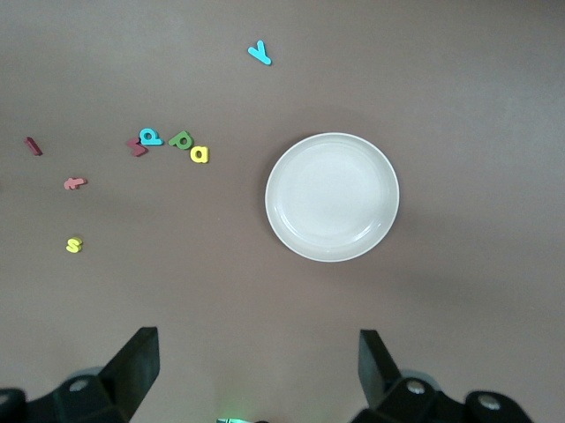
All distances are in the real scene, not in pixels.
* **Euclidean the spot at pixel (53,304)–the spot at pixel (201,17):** 54.8cm.
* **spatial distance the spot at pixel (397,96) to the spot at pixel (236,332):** 47.1cm.
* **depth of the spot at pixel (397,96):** 48.8cm.
